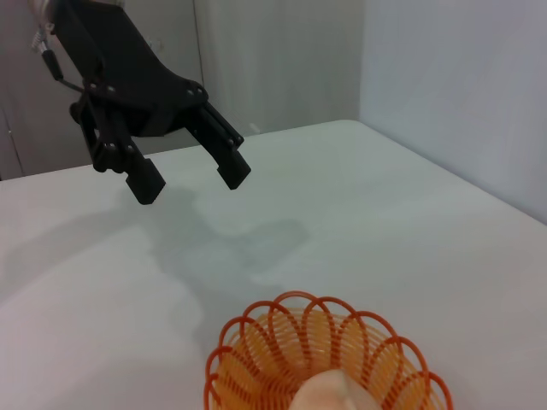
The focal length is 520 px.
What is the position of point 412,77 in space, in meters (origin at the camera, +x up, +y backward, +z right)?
(0.176, -0.707, 0.181)

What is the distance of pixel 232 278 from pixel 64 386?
16.9 centimetres

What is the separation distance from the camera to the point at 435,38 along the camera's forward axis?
64.9 centimetres

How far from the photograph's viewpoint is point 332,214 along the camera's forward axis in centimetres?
59.3

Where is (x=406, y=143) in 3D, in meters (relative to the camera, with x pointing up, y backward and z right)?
(0.093, -0.757, 0.185)

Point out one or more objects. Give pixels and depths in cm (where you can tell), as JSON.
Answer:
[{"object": "pastry", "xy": [333, 397]}, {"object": "basket", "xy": [320, 354], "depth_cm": 36.7}]

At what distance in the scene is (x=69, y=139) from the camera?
1918 mm

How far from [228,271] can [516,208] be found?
0.344m

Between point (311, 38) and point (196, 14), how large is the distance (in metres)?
0.887

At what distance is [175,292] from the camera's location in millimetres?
471

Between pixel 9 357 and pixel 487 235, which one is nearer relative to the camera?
pixel 9 357

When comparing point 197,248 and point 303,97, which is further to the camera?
point 303,97

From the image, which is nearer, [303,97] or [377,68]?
[377,68]

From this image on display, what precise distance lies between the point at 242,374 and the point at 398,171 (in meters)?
0.424

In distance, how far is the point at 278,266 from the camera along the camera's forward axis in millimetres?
505

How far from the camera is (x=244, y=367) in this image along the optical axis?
34.6 centimetres

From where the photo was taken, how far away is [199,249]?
1.747ft

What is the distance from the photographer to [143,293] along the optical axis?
0.471 metres
